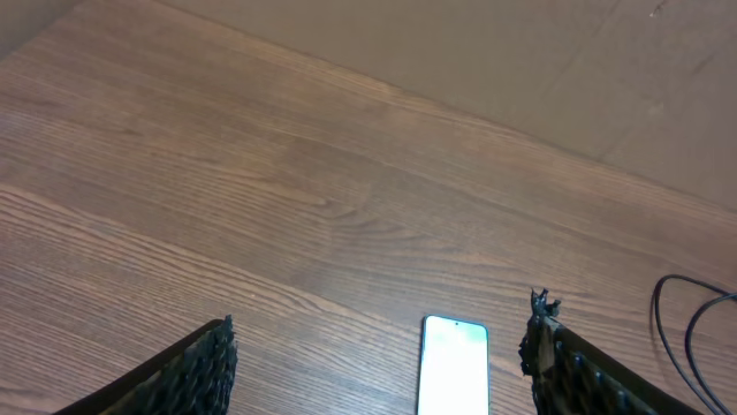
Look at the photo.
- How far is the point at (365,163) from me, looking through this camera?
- about 526mm
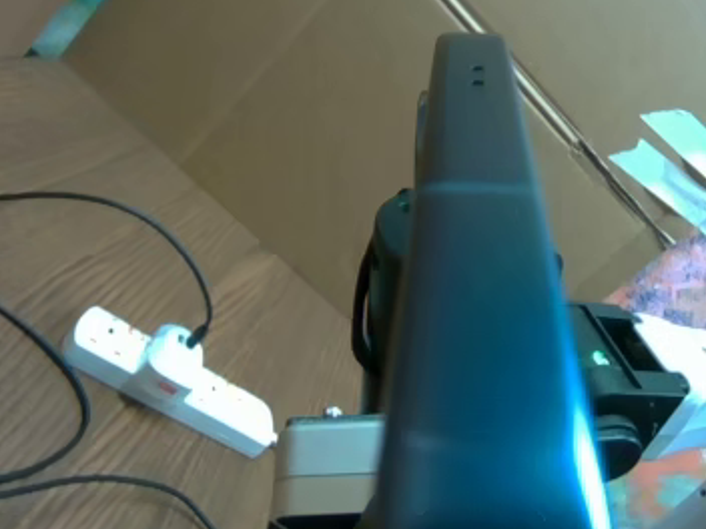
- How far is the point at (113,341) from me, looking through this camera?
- about 580mm
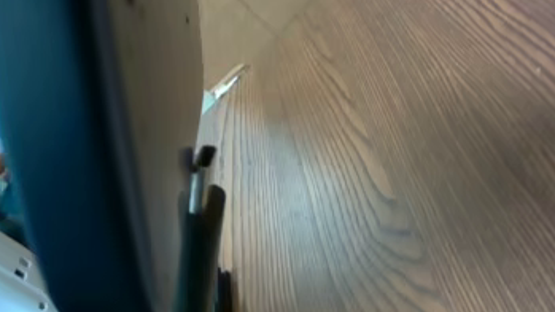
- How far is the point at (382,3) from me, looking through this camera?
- about 667mm
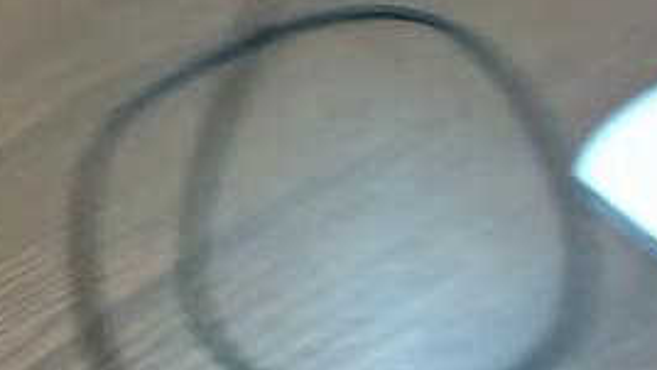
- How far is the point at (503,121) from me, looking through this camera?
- about 357mm
